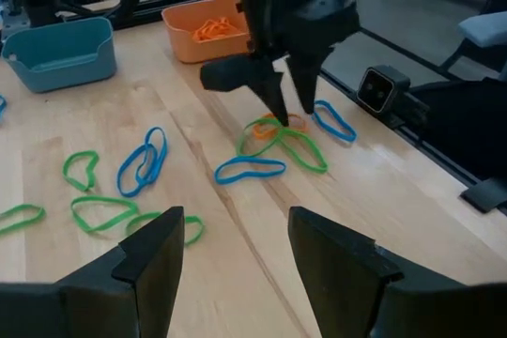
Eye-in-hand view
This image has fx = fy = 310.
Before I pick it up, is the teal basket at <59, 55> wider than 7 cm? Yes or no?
Yes

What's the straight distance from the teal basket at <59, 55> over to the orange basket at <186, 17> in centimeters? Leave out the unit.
22.2

